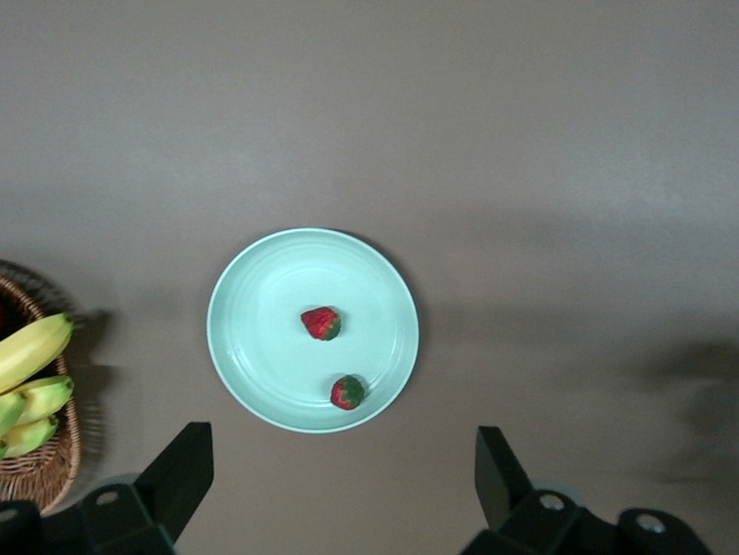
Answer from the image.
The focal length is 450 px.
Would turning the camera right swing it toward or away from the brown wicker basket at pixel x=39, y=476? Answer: away from
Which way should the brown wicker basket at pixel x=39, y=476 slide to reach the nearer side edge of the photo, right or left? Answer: left
